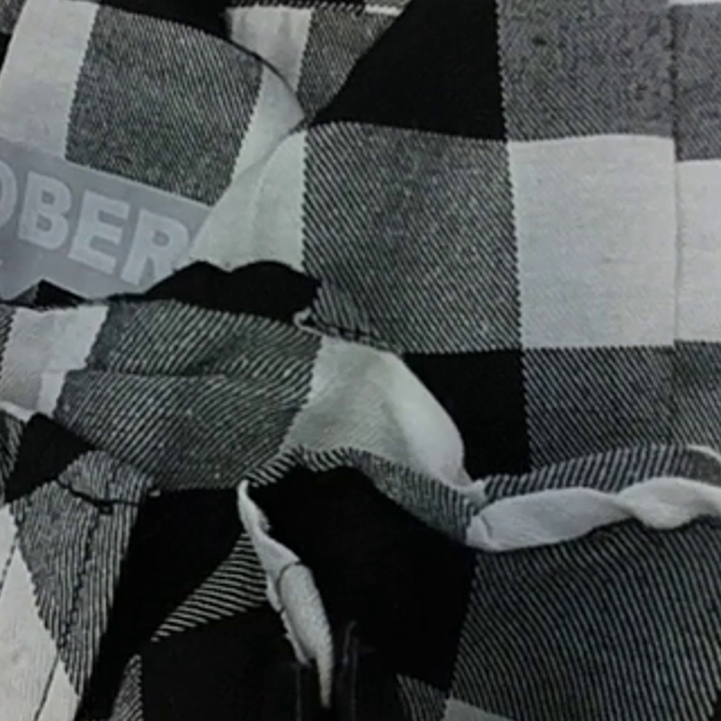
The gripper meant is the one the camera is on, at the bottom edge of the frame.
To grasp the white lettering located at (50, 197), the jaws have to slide left.
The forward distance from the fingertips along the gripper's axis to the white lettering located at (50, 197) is 96mm.
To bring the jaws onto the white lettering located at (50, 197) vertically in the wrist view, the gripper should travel 37mm up.
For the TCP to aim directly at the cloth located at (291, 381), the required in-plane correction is 1mm left and 28mm up.
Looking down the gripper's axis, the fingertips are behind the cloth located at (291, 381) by 35mm.
